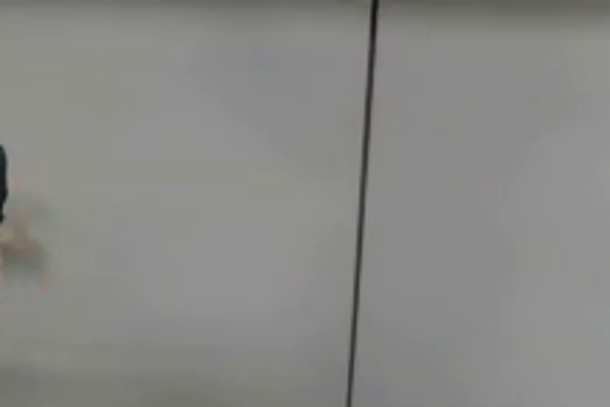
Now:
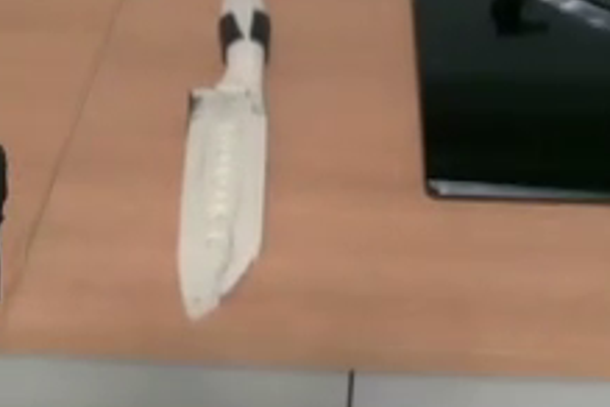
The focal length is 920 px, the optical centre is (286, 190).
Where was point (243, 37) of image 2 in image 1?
out of view
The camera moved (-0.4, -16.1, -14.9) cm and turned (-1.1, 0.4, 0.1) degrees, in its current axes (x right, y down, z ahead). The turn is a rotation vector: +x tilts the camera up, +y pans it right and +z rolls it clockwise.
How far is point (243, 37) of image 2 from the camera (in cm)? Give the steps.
Match in image 1: out of view, so can't triangulate
Estimated depth ≈ 52.4 cm
